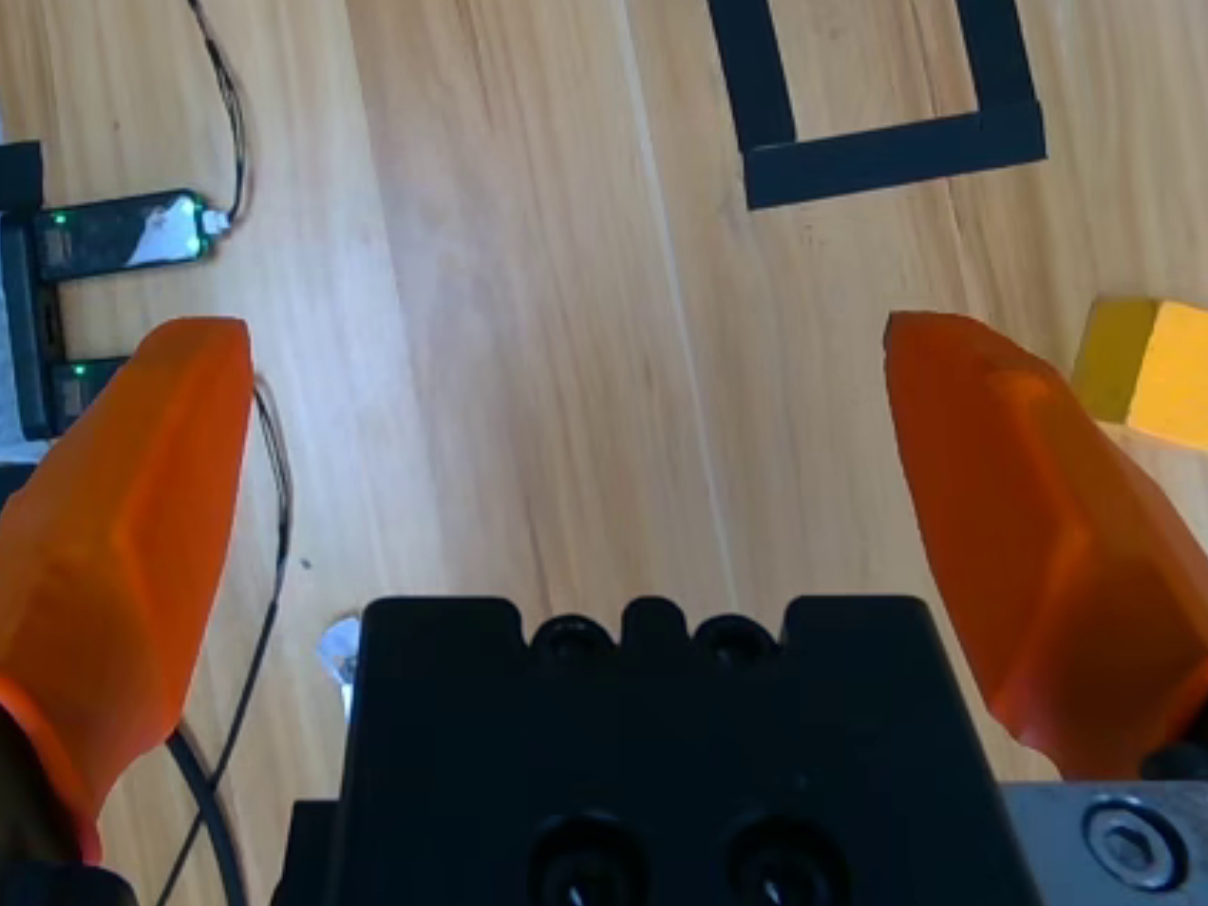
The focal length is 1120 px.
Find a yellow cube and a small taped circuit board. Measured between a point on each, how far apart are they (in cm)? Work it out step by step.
Yellow cube: at (1175, 374), depth ≈ 33.1 cm
Small taped circuit board: at (47, 254), depth ≈ 36.0 cm
Difference across the image ≈ 35.1 cm
Depth difference = 36.0 - 33.1 = 2.9 cm
Total distance = √(difference across the image² + depth difference²) = √(35.1² + 2.9²) = 35.2 cm
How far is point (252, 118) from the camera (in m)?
0.371
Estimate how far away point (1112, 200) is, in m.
0.372
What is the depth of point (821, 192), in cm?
37.2
